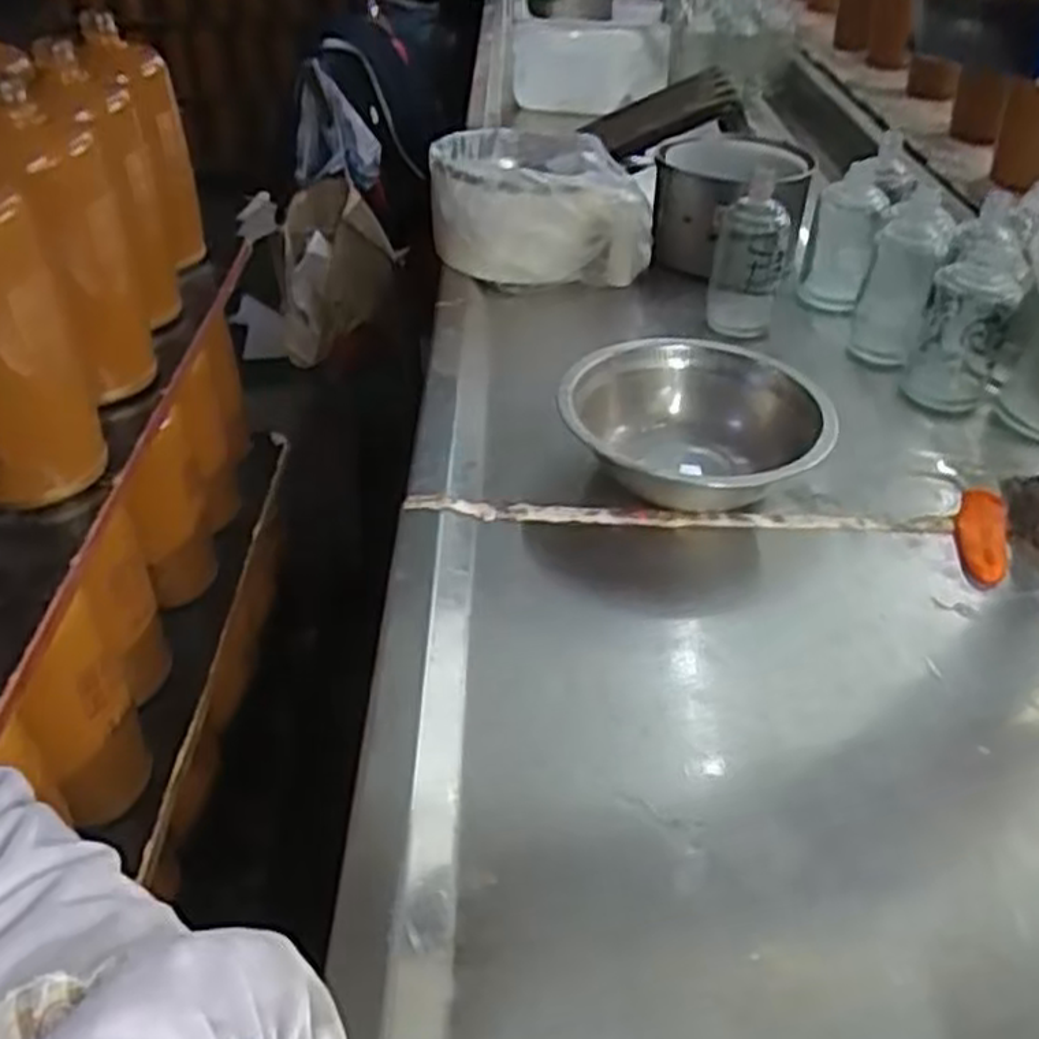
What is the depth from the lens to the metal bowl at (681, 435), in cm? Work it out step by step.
Edges: (564, 423), (839, 423)
Actual span across the view ≈ 17.3 cm
Apparent span = 839 − 564 = 275 px
Focal length ≈ 970 px
Distance from the camera = focal length × actual span ÷ apparent span = 970 × 17.3 ÷ 275 = 61.0 cm
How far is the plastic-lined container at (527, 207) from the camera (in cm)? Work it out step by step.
Edges: (432, 207), (651, 207)
Actual span across the view ≈ 18.9 cm
Apparent span = 651 − 432 = 219 px
Distance from the camera = focal length × actual span ÷ apparent span = 970 × 18.9 ÷ 219 = 83.7 cm
